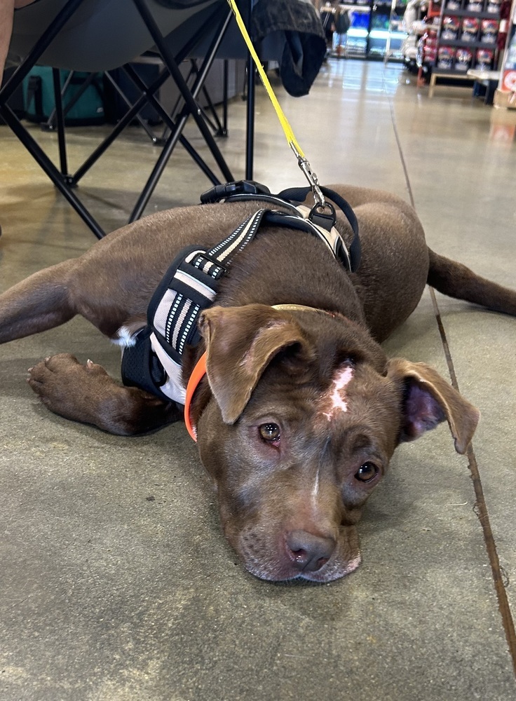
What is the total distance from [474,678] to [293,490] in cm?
51

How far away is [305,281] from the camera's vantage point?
74.0 inches

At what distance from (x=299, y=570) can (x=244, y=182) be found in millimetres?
1398

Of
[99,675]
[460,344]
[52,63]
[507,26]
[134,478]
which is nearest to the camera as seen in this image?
[99,675]

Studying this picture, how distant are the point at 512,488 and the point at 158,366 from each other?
3.52 feet

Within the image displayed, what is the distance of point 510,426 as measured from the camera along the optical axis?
2285 mm

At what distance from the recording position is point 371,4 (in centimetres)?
2383

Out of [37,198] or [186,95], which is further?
[37,198]

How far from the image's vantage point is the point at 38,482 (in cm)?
175

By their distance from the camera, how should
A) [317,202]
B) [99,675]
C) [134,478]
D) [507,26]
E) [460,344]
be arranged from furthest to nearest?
1. [507,26]
2. [460,344]
3. [317,202]
4. [134,478]
5. [99,675]

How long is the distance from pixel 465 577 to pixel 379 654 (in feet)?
1.15

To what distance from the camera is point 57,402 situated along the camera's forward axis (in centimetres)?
203

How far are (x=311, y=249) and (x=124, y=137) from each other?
490cm

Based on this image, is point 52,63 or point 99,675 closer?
point 99,675

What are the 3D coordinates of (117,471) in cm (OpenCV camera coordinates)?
(-37, 32, 184)

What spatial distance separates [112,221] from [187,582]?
2714mm

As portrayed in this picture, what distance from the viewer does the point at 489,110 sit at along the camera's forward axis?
11.4m

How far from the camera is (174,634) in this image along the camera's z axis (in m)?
1.37

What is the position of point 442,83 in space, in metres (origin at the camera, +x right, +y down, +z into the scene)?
(4.33, -6.26, 16.19)

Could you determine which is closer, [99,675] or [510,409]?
[99,675]

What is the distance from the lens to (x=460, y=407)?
1.58m

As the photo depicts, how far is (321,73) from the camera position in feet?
55.3

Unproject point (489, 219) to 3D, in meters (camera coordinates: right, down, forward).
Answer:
(1.56, -0.88, 4.66)
